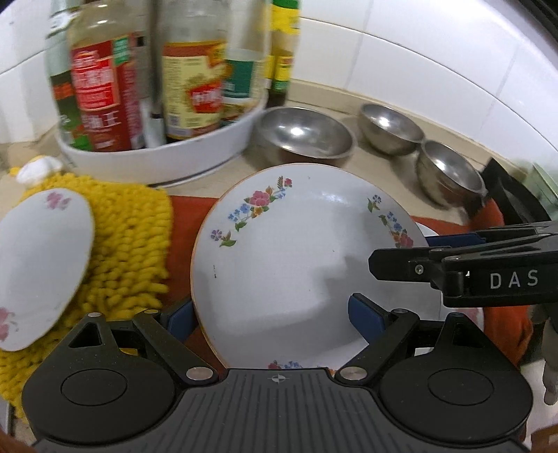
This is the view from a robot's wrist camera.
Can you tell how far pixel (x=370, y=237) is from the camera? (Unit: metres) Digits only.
0.174
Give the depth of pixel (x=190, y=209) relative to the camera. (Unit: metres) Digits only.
0.247
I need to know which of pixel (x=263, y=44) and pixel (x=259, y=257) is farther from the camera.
pixel (x=263, y=44)
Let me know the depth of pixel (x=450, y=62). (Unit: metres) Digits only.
0.324
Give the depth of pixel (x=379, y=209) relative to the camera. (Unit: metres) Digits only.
0.179
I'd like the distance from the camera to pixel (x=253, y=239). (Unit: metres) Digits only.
0.158
